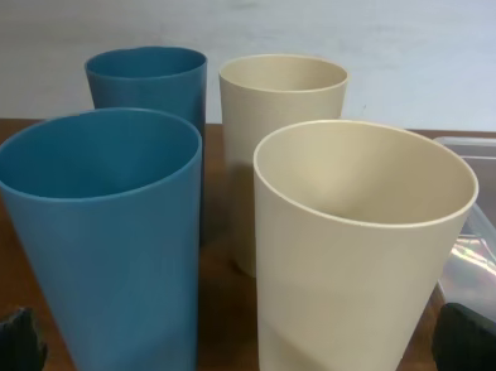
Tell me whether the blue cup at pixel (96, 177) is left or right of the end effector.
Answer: Left.
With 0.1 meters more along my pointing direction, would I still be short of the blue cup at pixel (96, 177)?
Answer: Yes.
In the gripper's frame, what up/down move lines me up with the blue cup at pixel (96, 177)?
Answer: Down 0.027 meters.
